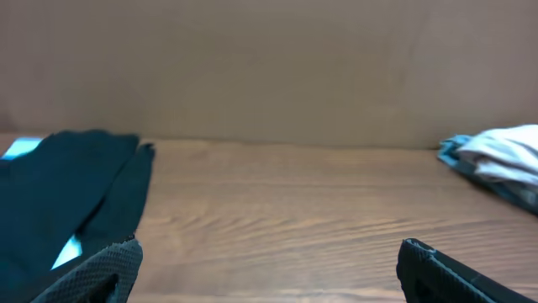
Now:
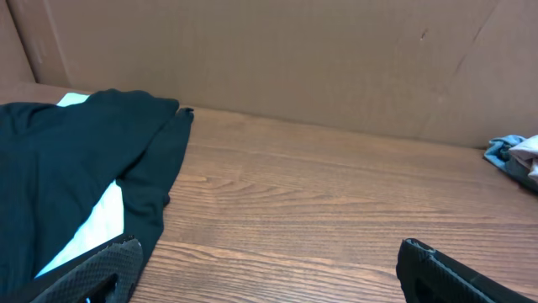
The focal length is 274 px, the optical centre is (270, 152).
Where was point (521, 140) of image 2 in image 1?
[467, 139]
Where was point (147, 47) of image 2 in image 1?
[99, 85]
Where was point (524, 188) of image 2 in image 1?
[473, 184]
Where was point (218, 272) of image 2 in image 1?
out of view
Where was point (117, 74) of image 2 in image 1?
[69, 114]
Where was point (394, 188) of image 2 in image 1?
[356, 202]
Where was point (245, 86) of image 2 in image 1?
[205, 114]
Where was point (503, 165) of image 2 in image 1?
[455, 163]
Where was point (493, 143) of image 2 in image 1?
[444, 144]
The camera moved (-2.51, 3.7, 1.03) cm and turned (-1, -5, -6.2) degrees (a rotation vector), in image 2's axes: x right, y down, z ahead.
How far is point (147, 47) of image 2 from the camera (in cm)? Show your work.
Same point in image 1: (99, 85)
Lens distortion: small
Without the rotation = (99, 85) rotated by (1, 5, 6.2) degrees = (138, 67)
Shift in y = 67 − 47 = 20 px
Pixels from centre = 67 − 152 = -85 px
Depth = (focal length × move down − pixels from centre × move ahead) ÷ shift = (274 × 3.7 − (-85) × 1.03) ÷ 20 = (1013.8 − (-87.55)) ÷ 20 = 1101.35 ÷ 20 = 55.1 cm
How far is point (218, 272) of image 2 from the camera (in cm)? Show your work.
Same point in image 1: out of view, so can't triangulate
Estimated depth ≈ 27.1 cm
